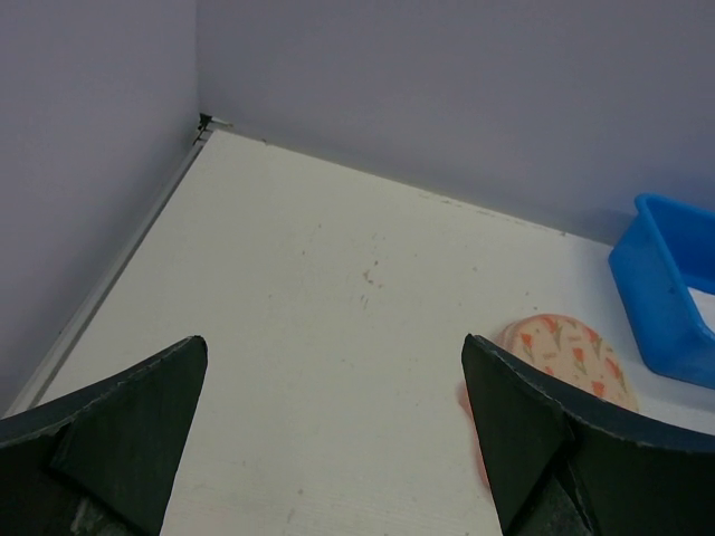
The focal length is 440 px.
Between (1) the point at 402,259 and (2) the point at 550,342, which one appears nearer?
(2) the point at 550,342

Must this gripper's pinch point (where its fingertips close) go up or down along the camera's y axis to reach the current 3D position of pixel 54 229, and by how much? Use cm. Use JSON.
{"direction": "up", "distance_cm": 6.7}

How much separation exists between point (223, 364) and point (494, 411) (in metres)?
0.42

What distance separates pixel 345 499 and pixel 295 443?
0.07 metres

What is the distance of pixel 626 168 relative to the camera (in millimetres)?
734

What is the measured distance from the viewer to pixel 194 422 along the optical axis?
17.19 inches

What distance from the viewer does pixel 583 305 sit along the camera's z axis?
700 millimetres

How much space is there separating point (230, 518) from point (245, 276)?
0.28 meters

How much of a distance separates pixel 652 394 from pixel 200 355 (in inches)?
26.90

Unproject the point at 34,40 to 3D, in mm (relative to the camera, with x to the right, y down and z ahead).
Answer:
(-264, -185, 345)

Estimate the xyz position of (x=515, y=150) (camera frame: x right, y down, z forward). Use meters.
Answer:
(0.256, -0.206, 0.736)

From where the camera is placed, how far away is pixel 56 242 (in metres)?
0.45

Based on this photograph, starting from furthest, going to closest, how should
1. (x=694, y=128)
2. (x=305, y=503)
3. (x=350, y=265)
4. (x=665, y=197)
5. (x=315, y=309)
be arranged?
(x=665, y=197)
(x=694, y=128)
(x=350, y=265)
(x=315, y=309)
(x=305, y=503)

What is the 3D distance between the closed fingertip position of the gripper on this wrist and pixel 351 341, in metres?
0.40

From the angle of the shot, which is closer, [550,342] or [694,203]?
[550,342]

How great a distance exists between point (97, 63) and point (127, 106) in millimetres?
86

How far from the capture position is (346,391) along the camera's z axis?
50.1 cm

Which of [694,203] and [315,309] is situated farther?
[694,203]

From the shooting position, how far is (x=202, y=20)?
0.65 meters

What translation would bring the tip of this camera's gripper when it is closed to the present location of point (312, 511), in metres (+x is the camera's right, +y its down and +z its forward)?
(-0.042, 0.205, 0.265)

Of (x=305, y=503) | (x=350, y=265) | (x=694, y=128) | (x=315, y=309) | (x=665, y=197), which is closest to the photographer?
(x=305, y=503)

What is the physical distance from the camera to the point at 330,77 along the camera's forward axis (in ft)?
2.25

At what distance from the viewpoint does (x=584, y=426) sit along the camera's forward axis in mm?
75

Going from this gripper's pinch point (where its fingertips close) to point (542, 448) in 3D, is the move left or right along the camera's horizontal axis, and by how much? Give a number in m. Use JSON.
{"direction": "right", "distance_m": 0.045}

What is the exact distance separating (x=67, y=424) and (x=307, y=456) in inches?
15.82

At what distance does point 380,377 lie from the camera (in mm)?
523

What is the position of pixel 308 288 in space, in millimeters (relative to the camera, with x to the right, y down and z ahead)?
(-74, 23, 580)
